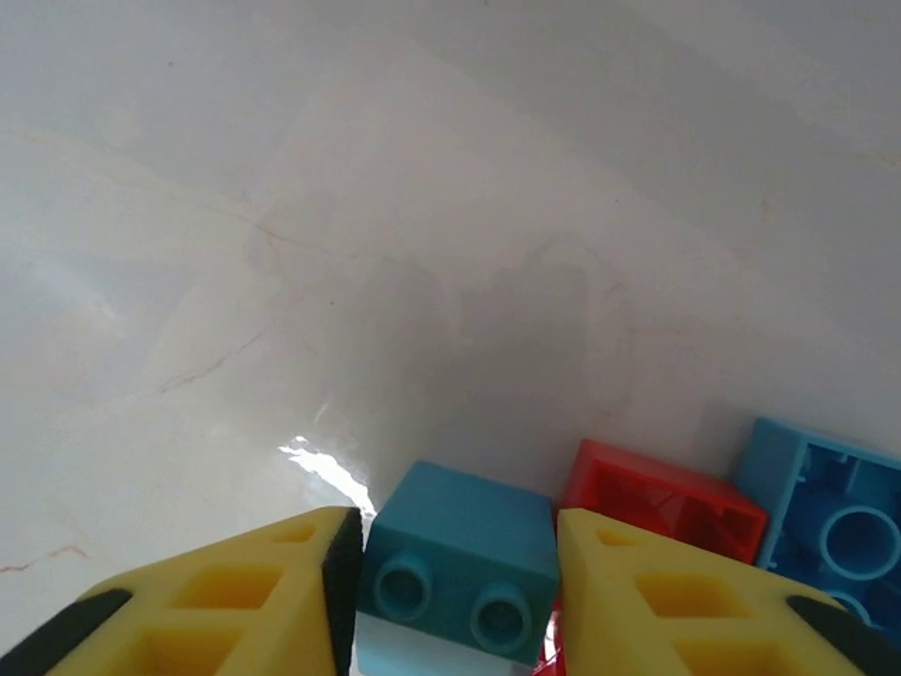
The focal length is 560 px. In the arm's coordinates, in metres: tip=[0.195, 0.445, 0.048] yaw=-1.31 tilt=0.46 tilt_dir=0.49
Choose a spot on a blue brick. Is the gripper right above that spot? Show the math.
Blue brick: at (461, 569)
Where the gripper would land: (455, 536)
Offset right in the image ≈ 0.003 m
Offset up in the image ≈ -0.001 m
Image right, in the arm's axes = (cos(yaw), sin(yaw)) = (cos(-1.31), sin(-1.31)) = (0.258, -0.966)
Image up, in the arm's axes = (-sin(yaw), cos(yaw)) = (0.966, 0.258)
Move = offset right * image right + offset up * image up = 0.003 * (0.258, -0.966) + (-0.001) * (0.966, 0.258) = (0.000, -0.003) m
Target = tip + move = (0.195, 0.445) + (0.000, -0.003) = (0.195, 0.442) m
Length of the move = sqrt(0.000^2 + (-0.003)^2) = 0.003 m
Lined up (within 0.02 m)? 0.003 < 0.02, so yes
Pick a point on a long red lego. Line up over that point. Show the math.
Long red lego: at (686, 506)
Where the gripper would land: (455, 536)
Offset right in the image ≈ 0.044 m
Offset up in the image ≈ 0.001 m
Image right, in the arm's axes = (cos(yaw), sin(yaw)) = (cos(-1.31), sin(-1.31)) = (0.258, -0.966)
Image up, in the arm's axes = (-sin(yaw), cos(yaw)) = (0.966, 0.258)
Move = offset right * image right + offset up * image up = 0.044 * (0.258, -0.966) + 0.001 * (0.966, 0.258) = (0.012, -0.042) m
Target = tip + move = (0.195, 0.445) + (0.012, -0.042) = (0.207, 0.403) m
Length of the move = sqrt(0.012^2 + (-0.042)^2) = 0.044 m
Lined up before the move (within 0.02 m)? 0.044 >= 0.02, so no
